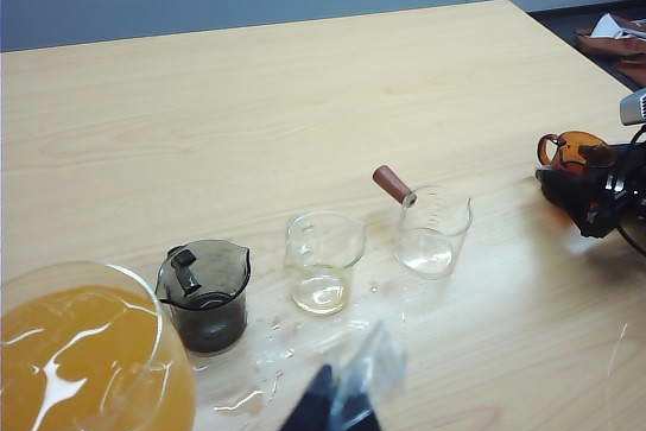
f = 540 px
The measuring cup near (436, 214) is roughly 0.064 meters across.
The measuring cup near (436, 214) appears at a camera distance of 0.527 meters.
